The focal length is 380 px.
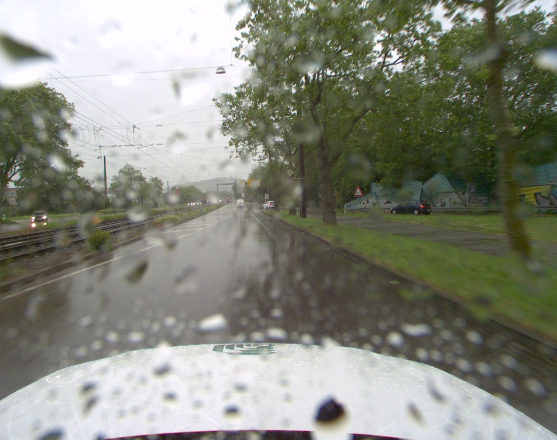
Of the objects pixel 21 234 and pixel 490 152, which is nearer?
pixel 21 234

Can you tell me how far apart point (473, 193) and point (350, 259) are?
31.9 m

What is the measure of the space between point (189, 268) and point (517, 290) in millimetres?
5927

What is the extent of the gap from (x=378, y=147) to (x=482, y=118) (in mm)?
11950

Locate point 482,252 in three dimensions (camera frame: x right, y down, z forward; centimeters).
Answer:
(528, 80, 1070)

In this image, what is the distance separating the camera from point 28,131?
35327 mm

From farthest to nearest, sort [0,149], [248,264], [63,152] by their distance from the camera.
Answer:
[63,152]
[0,149]
[248,264]

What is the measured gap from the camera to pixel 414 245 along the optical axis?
1131 centimetres

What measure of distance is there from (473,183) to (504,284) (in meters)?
35.2

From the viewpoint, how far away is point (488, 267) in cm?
716

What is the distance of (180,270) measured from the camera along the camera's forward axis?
8.19 m

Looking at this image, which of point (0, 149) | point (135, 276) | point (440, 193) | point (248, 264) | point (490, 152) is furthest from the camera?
point (440, 193)

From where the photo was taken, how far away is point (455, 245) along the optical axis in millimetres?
11685

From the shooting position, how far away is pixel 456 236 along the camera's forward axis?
589 inches

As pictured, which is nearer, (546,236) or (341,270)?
(341,270)

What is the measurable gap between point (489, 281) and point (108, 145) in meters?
26.7

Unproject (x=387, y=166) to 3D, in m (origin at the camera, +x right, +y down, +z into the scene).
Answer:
(12.43, -6.33, 45.87)

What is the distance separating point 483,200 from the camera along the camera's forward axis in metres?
38.0

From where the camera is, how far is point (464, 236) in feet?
50.2

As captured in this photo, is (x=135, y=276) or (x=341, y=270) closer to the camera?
(x=135, y=276)

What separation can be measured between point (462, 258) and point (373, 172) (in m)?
42.9

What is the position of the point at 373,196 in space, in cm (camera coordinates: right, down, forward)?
(1163, -304, 4918)

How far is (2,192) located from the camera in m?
42.3
